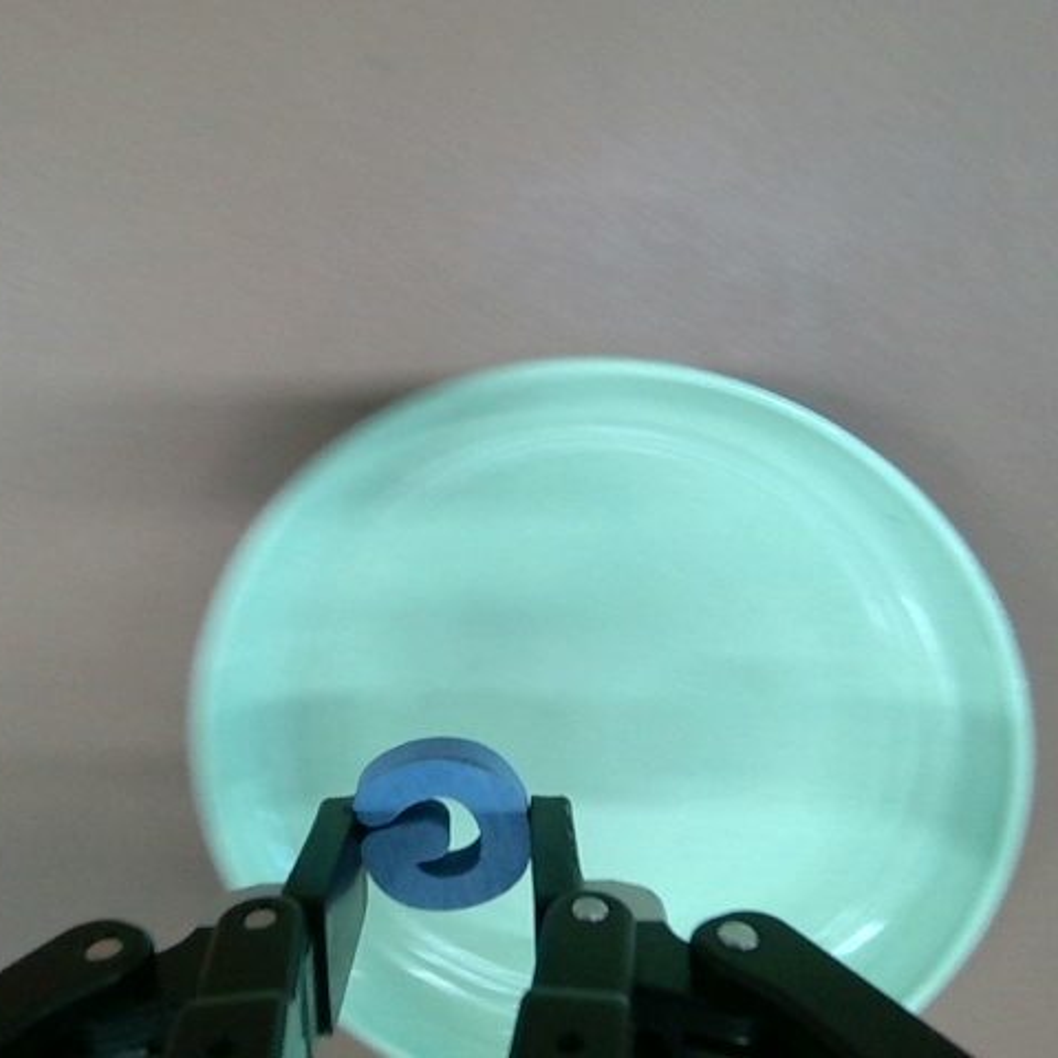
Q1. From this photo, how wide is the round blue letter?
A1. Approximately 29 mm

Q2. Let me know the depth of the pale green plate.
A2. Approximately 213 mm

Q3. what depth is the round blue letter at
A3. Approximately 151 mm

